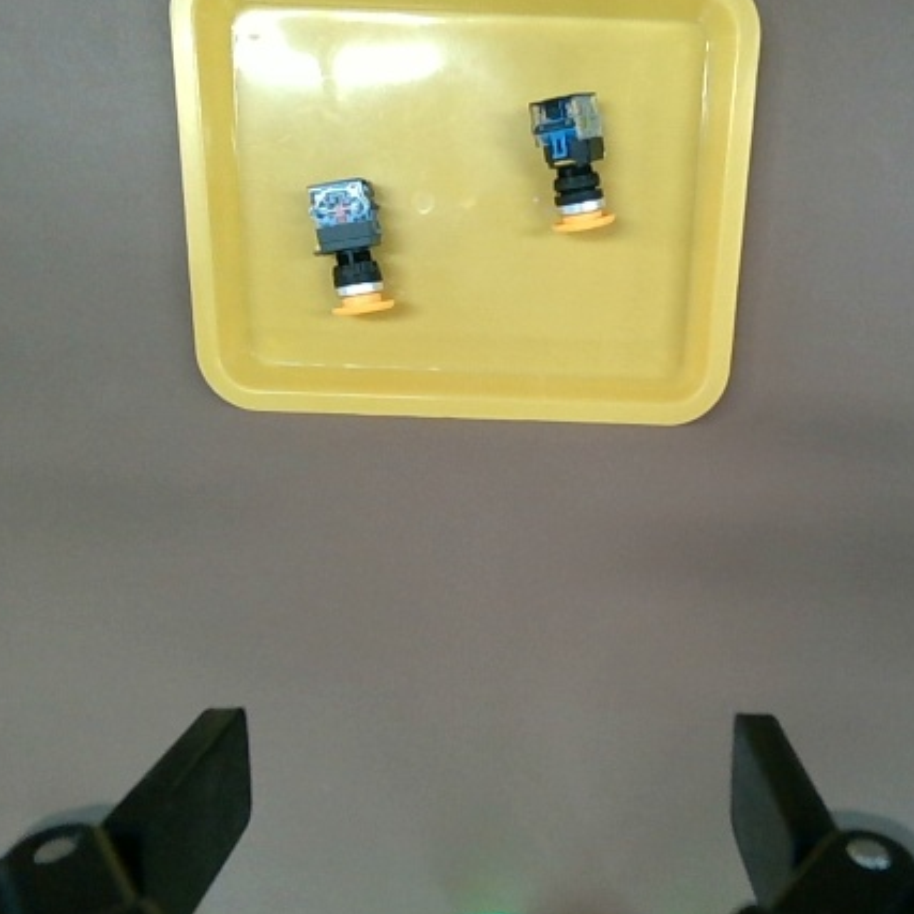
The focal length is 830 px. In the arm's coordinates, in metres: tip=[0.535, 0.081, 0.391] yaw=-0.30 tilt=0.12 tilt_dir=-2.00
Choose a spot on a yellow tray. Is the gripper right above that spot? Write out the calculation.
Yellow tray: pixel (388, 69)
Spot straight below the gripper: (539, 383)
Error right in the image ≈ -0.090 m
Error up in the image ≈ 0.192 m
Image right, in the arm's axes = (cos(yaw), sin(yaw)) = (cos(-0.30), sin(-0.30)) = (0.955, -0.296)
Image up, in the arm's axes = (-sin(yaw), cos(yaw)) = (0.296, 0.955)
Move = error right × image right + error up × image up = -0.090 × (0.955, -0.296) + 0.192 × (0.296, 0.955) = (-0.029, 0.210) m
New position = tip + move = (0.535, 0.081) + (-0.029, 0.210) = (0.506, 0.291) m
Distance to move = √((-0.029)² + 0.210²) = 0.212 m
Lined up (within 0.02 m)? 0.212 ≥ 0.02, so no
